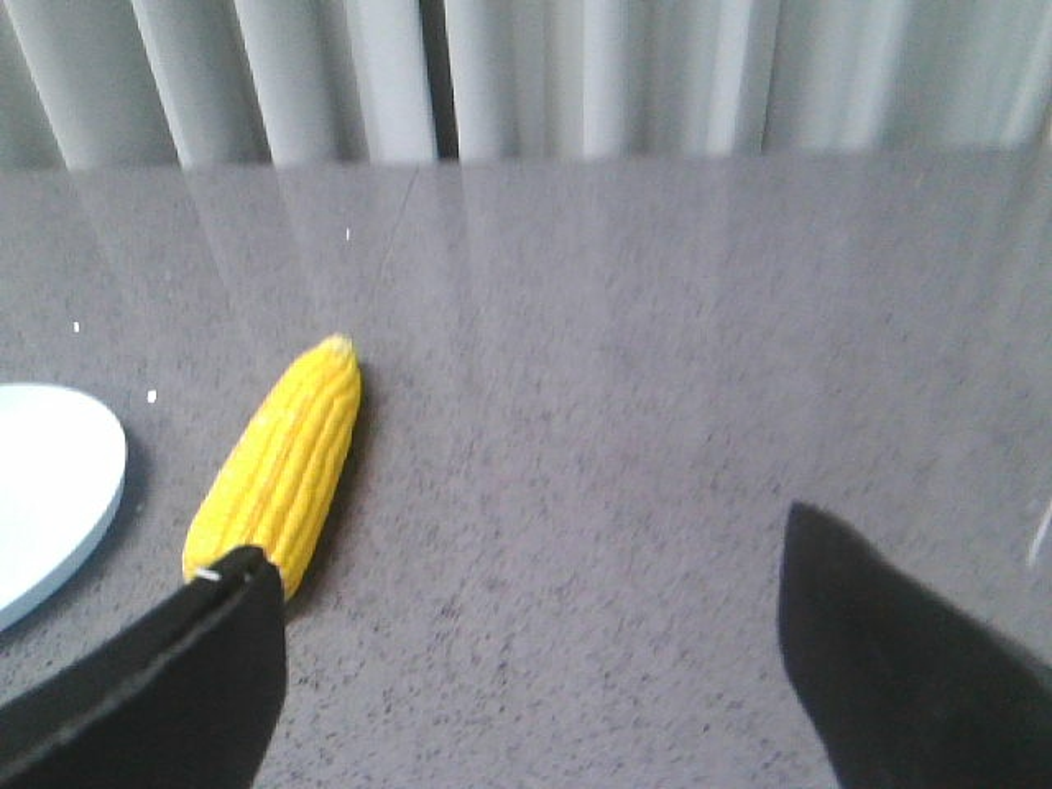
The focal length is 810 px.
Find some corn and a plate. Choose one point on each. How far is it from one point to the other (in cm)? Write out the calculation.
Corn: pixel (268, 500), depth ≈ 34.5 cm
Plate: pixel (63, 451), depth ≈ 43.2 cm
Gap across the image ≈ 13.6 cm
Depth gap = 43.2 - 34.5 = 8.7 cm
Total distance = √(gap across the image² + depth gap²) = √(13.6² + 8.7²) = 16.1 cm
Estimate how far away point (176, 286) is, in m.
0.573
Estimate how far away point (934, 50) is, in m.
0.674
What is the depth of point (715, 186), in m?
0.663
